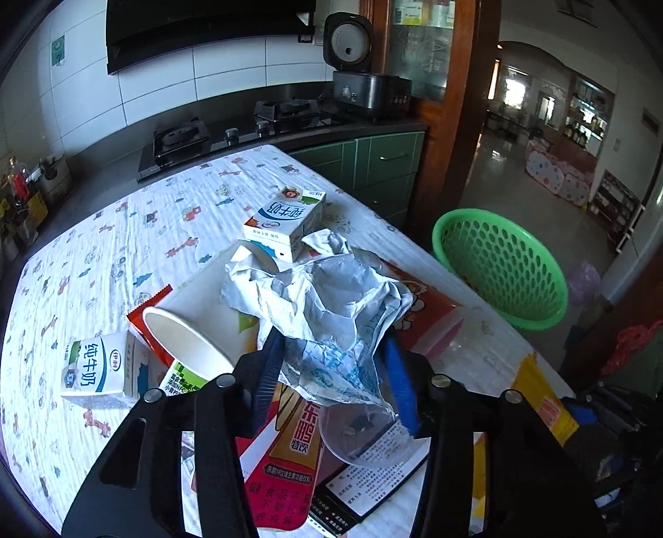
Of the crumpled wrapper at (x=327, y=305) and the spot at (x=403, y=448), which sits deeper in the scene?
spot at (x=403, y=448)
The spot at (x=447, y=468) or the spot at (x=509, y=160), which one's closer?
spot at (x=447, y=468)
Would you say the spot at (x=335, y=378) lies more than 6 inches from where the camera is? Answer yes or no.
No
